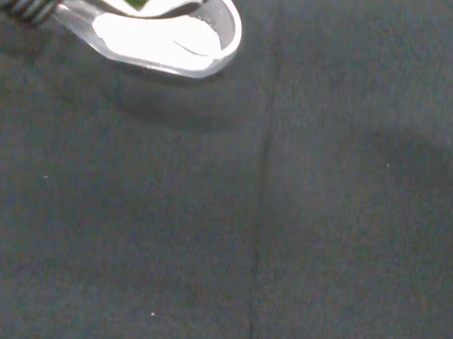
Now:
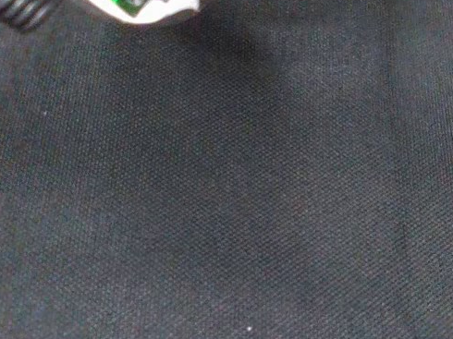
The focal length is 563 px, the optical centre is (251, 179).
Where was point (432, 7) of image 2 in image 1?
[300, 118]
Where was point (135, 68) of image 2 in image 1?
[102, 150]
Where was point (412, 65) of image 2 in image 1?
[281, 156]
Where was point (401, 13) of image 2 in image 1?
[279, 121]
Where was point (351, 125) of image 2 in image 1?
[235, 193]
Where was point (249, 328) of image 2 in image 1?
[153, 314]
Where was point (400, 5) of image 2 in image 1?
[279, 115]
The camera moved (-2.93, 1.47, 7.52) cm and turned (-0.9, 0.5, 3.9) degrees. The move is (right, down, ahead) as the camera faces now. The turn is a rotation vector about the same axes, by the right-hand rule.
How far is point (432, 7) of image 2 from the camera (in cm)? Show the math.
Same point in image 1: (300, 118)
Lens distortion: small
Without the rotation = (300, 118) rotated by (0.9, -0.5, -3.9) degrees = (291, 106)
Parallax in x = 291 - 432 = -141 px
Pixels from centre = 291 - 251 = 40 px
Depth = (focal length * move right - pixels from centre * move ahead) / parallax = (563 * (-2.93) - 40 * 7.52) / (-141) = (-1649.59 - 300.8) / (-141) = -1950.39 / (-141) = 13.8 cm
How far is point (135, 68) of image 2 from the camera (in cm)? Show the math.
Same point in image 1: (102, 150)
Lens distortion: small
Without the rotation = (102, 150) rotated by (0.9, -0.5, -3.9) degrees = (95, 151)
Parallax in y = 151 - 68 = 83 px
Pixels from centre = 151 - 179 = -28 px
Depth = (focal length * move down - pixels from centre * move ahead) / parallax = (563 * 1.47 - (-28) * 7.52) / 83 = (827.61 - (-210.56)) / 83 = 1038.17 / 83 = 12.5 cm
